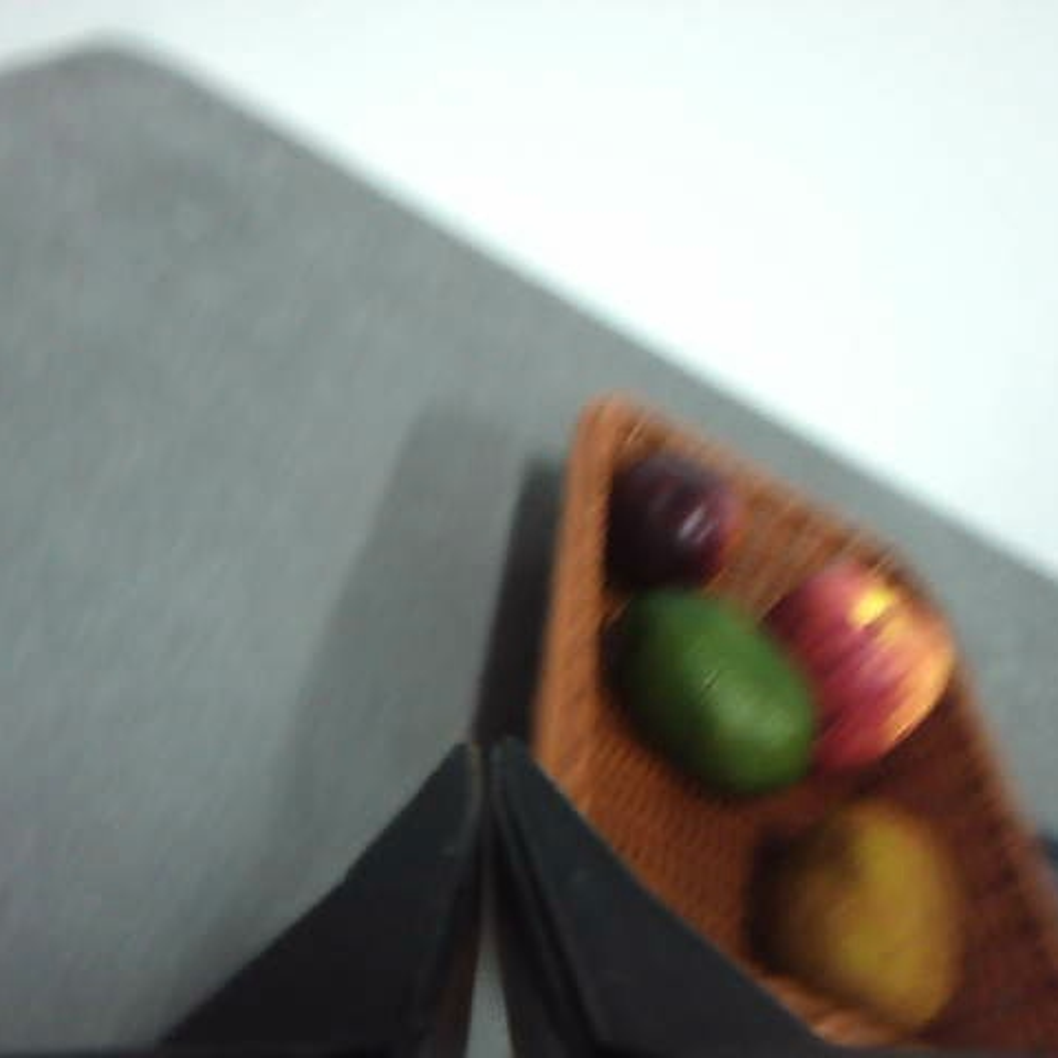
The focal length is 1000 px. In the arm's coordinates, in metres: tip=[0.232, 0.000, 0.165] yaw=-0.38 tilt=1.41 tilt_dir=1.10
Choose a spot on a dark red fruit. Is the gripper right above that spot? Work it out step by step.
Dark red fruit: at (675, 516)
Where the gripper would land: below the image
Offset right in the image: about 0.123 m
Offset up in the image: about 0.266 m
Image right, in the arm's axes = (cos(yaw), sin(yaw)) = (cos(-0.38), sin(-0.38)) = (0.929, -0.371)
Image up, in the arm's axes = (-sin(yaw), cos(yaw)) = (0.371, 0.929)
Move = offset right * image right + offset up * image up = 0.123 * (0.929, -0.371) + 0.266 * (0.371, 0.929) = (0.213, 0.201) m
Target = tip + move = (0.232, 0.000) + (0.213, 0.201) = (0.445, 0.201) m
Distance to move = sqrt(0.213^2 + 0.201^2) = 0.293 m
Lined up (within 0.02 m)? 0.293 >= 0.02, so no
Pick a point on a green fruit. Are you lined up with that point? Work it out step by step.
Green fruit: at (715, 693)
Where the gripper would land: below the image
Offset right in the image: about 0.129 m
Offset up in the image: about 0.172 m
Image right, in the arm's axes = (cos(yaw), sin(yaw)) = (cos(-0.38), sin(-0.38)) = (0.929, -0.371)
Image up, in the arm's axes = (-sin(yaw), cos(yaw)) = (0.371, 0.929)
Move = offset right * image right + offset up * image up = 0.129 * (0.929, -0.371) + 0.172 * (0.371, 0.929) = (0.184, 0.112) m
Target = tip + move = (0.232, 0.000) + (0.184, 0.112) = (0.416, 0.112) m
Distance to move = sqrt(0.184^2 + 0.112^2) = 0.215 m
Lined up (within 0.02 m)? 0.215 >= 0.02, so no
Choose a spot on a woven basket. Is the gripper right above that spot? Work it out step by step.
Woven basket: at (1028, 997)
Where the gripper would land: below the image
Offset right in the image: about 0.234 m
Offset up in the image: about 0.099 m
Image right, in the arm's axes = (cos(yaw), sin(yaw)) = (cos(-0.38), sin(-0.38)) = (0.929, -0.371)
Image up, in the arm's axes = (-sin(yaw), cos(yaw)) = (0.371, 0.929)
Move = offset right * image right + offset up * image up = 0.234 * (0.929, -0.371) + 0.099 * (0.371, 0.929) = (0.254, 0.005) m
Target = tip + move = (0.232, 0.000) + (0.254, 0.005) = (0.486, 0.005) m
Distance to move = sqrt(0.254^2 + 0.005^2) = 0.254 m
Lined up (within 0.02 m)? 0.254 >= 0.02, so no
